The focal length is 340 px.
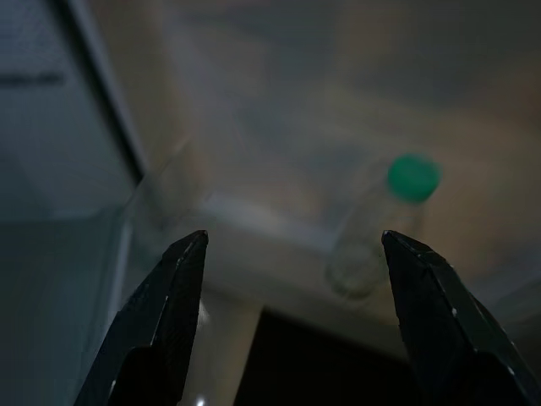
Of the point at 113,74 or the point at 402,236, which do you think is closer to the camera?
the point at 402,236

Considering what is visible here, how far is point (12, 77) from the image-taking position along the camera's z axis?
0.31 meters

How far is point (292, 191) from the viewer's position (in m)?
0.37

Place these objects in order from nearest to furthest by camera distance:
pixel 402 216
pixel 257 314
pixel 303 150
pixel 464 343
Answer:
1. pixel 464 343
2. pixel 402 216
3. pixel 303 150
4. pixel 257 314

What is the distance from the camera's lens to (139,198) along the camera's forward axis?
13.88 inches

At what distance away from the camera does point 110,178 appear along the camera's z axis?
418 millimetres

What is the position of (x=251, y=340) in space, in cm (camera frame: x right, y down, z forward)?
(-4.5, 27.1, 66.5)

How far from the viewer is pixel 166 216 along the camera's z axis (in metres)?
0.39

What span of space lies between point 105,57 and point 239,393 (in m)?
0.58

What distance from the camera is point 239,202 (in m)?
0.41

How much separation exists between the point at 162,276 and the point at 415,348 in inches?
2.56

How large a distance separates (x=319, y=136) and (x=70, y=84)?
0.799 feet

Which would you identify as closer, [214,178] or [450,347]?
[450,347]

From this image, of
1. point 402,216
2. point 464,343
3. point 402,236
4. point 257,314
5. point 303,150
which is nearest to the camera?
point 464,343

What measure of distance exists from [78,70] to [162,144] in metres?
0.10

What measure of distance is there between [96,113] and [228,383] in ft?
1.70

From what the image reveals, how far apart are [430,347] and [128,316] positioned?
0.220ft

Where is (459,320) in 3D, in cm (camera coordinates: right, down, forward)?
(3.7, 2.3, 6.7)

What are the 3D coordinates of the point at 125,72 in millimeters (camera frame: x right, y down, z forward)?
(-121, -107, 269)

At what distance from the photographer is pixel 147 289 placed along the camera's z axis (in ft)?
0.25

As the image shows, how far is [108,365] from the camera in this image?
2.44 inches

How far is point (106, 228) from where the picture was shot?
45.3cm

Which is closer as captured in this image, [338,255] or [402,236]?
[402,236]
